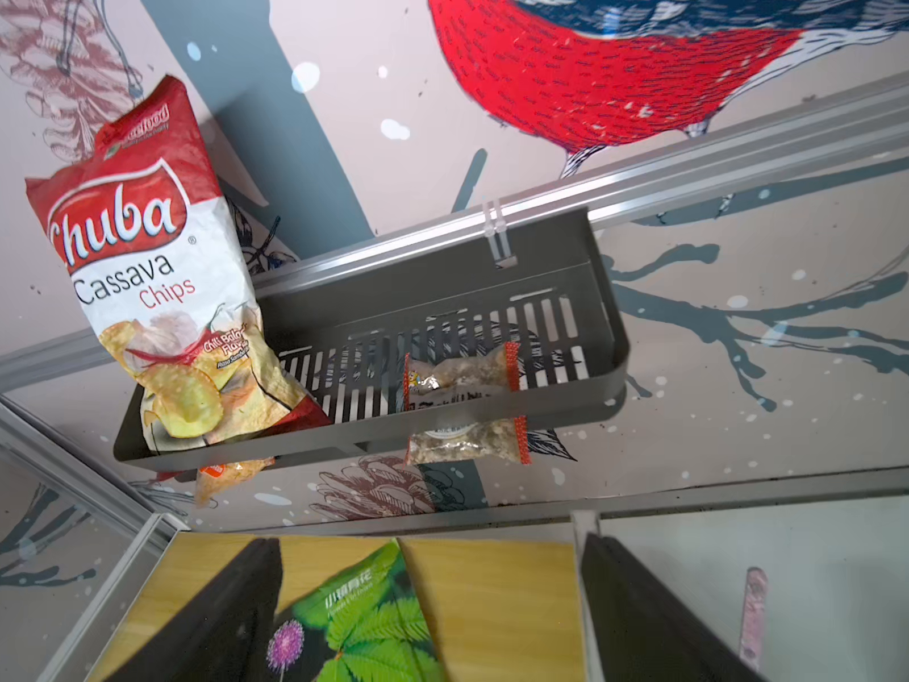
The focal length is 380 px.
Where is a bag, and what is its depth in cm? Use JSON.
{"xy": [134, 216], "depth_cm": 26.9}
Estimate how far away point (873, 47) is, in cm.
25.6
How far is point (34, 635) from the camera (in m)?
0.56
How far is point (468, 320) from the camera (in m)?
0.32
